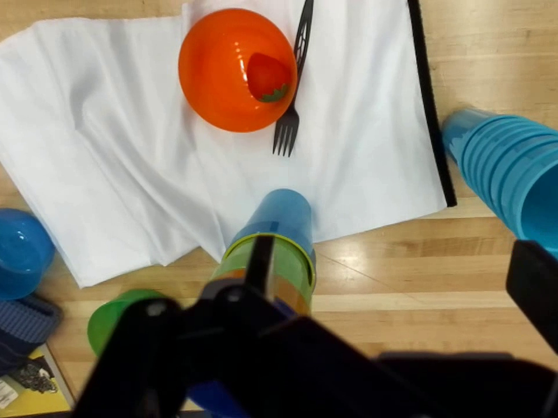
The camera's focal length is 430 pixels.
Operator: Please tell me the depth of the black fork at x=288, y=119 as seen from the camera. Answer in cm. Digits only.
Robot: 48.1
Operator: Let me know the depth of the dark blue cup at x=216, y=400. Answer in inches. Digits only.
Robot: 11.8
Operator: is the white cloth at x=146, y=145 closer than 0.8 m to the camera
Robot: yes
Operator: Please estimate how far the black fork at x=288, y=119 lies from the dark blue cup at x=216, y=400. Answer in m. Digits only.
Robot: 0.300
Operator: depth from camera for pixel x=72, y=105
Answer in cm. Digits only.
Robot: 49.2
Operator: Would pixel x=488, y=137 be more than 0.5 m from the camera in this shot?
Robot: no
